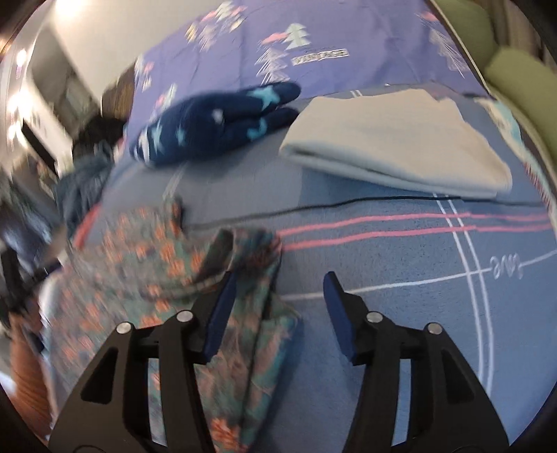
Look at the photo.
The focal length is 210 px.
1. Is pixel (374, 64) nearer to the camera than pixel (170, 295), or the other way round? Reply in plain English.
Of pixel (374, 64) and pixel (170, 295), the one nearer the lens is pixel (170, 295).
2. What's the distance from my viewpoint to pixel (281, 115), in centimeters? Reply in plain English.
Pixel (281, 115) appears at a camera distance of 29.3 cm.
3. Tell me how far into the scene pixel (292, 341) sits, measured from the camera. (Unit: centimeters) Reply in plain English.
In this image, the depth of pixel (292, 341) is roughly 11.9 cm.
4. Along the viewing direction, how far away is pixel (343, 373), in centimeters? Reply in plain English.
The z-distance from the camera to pixel (343, 373) is 9.8 cm.
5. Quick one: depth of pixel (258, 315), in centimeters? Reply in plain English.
The distance from the camera to pixel (258, 315) comes out to 12.2 cm.
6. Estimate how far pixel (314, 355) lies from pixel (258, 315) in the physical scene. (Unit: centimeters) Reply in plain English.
The 3D distance between pixel (258, 315) and pixel (314, 355) comes to 4.3 cm.
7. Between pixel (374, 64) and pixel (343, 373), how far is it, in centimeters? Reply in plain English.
The actual distance between pixel (343, 373) and pixel (374, 64) is close to 66.0 cm.
